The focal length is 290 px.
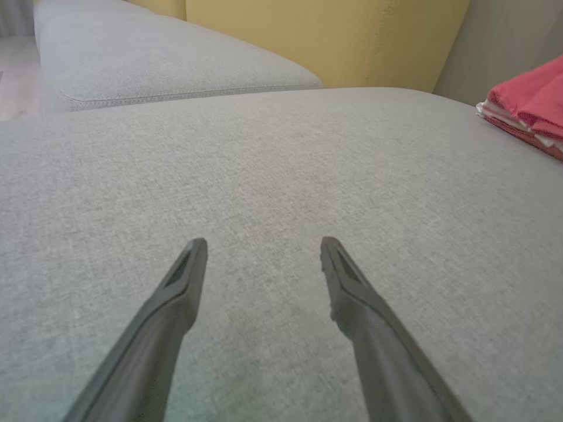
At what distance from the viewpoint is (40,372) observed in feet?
0.274

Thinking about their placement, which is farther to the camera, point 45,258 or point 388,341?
point 45,258

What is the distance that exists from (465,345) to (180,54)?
64.8cm

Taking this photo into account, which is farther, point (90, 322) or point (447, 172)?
point (447, 172)

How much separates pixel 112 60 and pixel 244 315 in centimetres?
58.3

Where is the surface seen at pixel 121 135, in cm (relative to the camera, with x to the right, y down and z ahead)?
(-12.2, -5.8, 21.3)

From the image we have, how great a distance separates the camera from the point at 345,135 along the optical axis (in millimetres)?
266

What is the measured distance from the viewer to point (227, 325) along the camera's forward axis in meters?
0.108

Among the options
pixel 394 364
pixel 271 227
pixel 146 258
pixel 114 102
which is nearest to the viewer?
pixel 394 364

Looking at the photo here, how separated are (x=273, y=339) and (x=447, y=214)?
0.487ft

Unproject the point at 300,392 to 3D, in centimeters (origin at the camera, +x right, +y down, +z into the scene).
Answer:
(0.7, 6.3, 9.6)

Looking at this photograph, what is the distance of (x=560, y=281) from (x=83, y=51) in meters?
0.770

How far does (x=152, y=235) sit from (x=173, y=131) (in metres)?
0.122

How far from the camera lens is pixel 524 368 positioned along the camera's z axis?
0.123 metres

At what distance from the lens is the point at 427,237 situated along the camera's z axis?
0.172 metres

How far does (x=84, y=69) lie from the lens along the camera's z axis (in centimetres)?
47.5

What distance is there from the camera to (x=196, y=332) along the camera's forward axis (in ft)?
0.342

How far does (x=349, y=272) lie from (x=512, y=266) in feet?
0.452

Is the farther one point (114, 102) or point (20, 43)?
point (20, 43)

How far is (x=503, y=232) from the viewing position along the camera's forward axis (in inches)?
7.57

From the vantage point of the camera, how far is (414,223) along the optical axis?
0.179 meters

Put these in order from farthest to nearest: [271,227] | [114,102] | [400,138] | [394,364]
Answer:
[114,102] → [400,138] → [271,227] → [394,364]

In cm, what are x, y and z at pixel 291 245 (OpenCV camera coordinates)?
(0.5, 1.8, 14.6)
